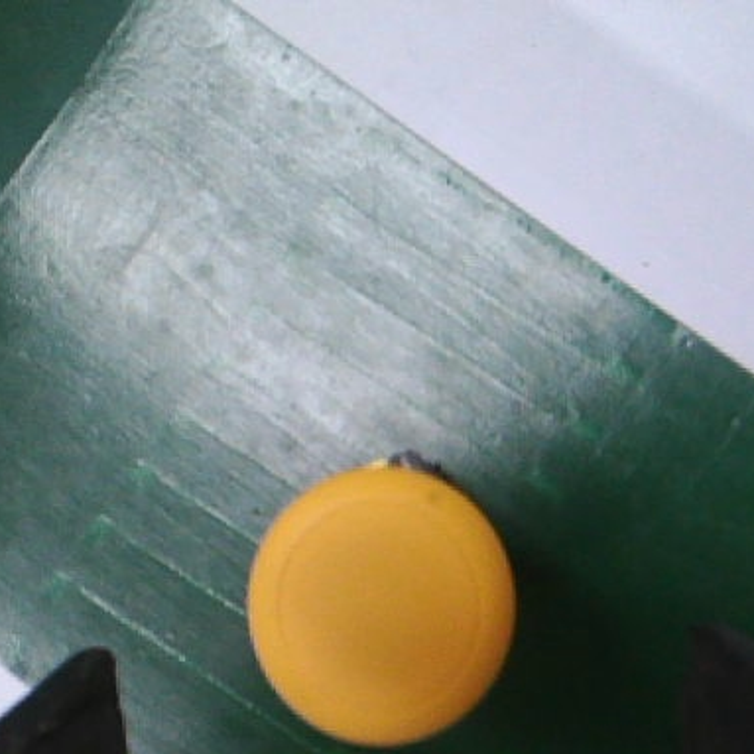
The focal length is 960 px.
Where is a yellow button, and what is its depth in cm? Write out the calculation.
Location: (380, 599)
Opposite edges: (321, 485), (442, 726)
Apparent size = √((442 − 321)² + (726 − 485)²) = 270 px
True size ≈ 4.1 cm
Depth = focal length × true size ÷ apparent size = 960 × 4.1 ÷ 270 = 14.6 cm
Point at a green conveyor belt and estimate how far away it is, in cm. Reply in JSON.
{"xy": [117, 276], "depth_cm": 20.5}
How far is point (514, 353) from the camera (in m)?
0.198
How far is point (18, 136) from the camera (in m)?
0.207
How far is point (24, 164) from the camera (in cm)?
20.7
